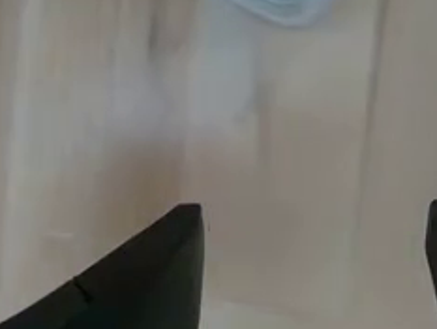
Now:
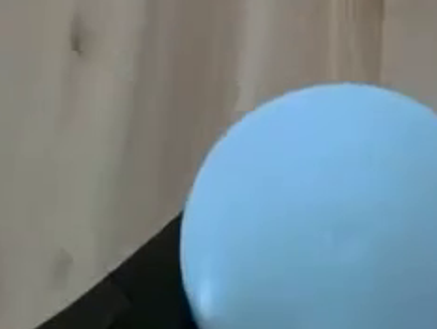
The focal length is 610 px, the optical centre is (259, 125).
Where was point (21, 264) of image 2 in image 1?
out of view
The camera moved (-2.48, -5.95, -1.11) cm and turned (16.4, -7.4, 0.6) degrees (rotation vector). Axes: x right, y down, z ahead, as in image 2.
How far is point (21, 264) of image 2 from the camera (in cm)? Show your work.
Match in image 1: out of view, so can't triangulate
Estimated depth ≈ 18.9 cm
